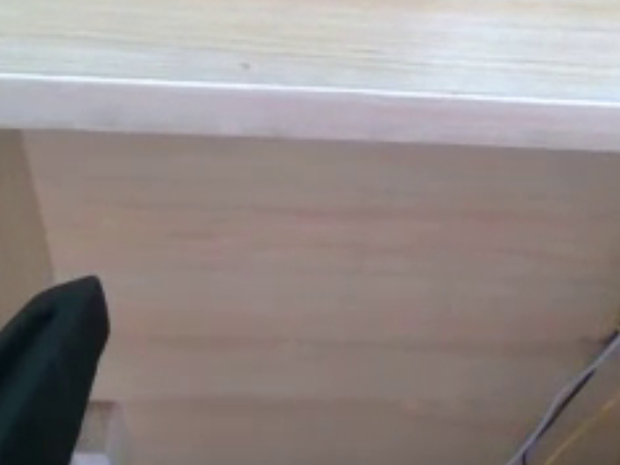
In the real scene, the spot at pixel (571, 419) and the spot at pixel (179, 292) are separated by 521mm, point to point.
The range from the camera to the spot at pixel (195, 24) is 320mm.
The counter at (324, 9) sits 331mm from the camera.
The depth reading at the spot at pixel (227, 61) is 302mm.
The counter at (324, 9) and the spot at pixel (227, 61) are 50mm apart.
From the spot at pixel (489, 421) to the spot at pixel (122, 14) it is 875mm.
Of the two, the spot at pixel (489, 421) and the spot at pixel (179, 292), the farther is the spot at pixel (489, 421).
